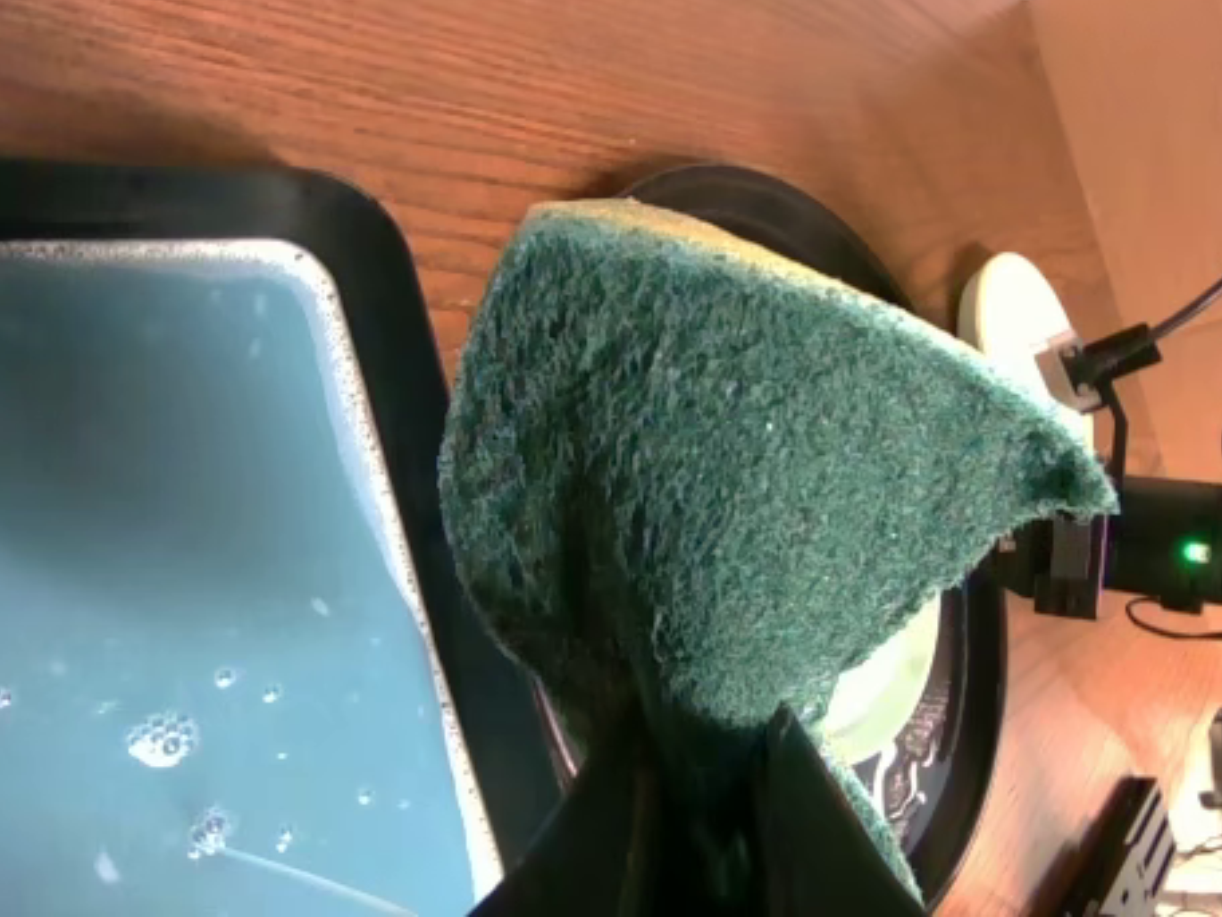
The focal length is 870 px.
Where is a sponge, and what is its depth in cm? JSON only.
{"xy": [746, 459], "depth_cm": 8.4}
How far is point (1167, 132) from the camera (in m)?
0.86
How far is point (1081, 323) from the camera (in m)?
0.83
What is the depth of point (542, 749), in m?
0.26
